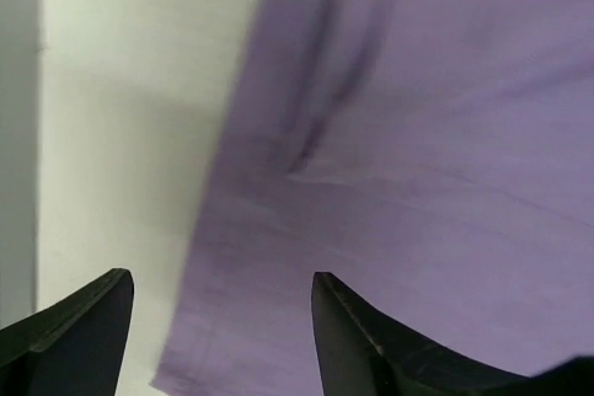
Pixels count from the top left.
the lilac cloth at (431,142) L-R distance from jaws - Right: 67 millimeters.
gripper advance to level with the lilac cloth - 37 millimeters.
